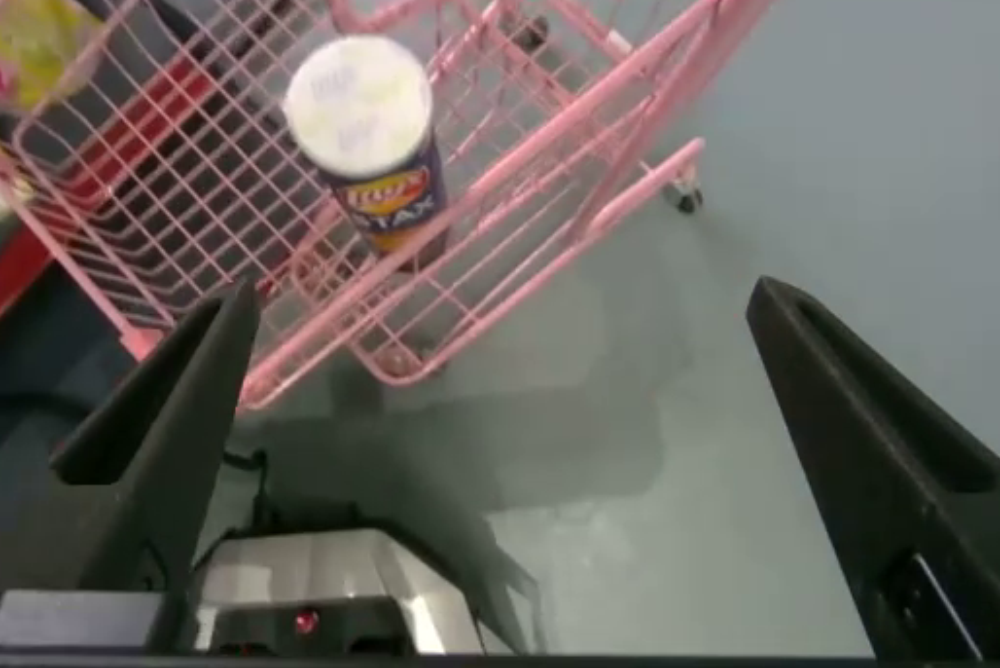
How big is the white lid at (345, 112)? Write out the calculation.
Physical size ≈ 7.0 cm
Edge pixels: (297, 137), (426, 73)
Apparent size = √((426 - 297)² + (137 - 73)²) = 144 px
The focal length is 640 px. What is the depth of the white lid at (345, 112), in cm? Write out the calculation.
Distance = focal length · physical size / apparent size = 640 · 7.0 / 144 = 31.1 cm
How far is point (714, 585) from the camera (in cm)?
106.8
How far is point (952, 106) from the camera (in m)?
1.07
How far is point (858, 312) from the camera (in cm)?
106.5
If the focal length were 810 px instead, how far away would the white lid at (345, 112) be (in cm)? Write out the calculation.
Distance = focal length · physical size / apparent size = 810 · 7.0 / 144 = 39.4 cm
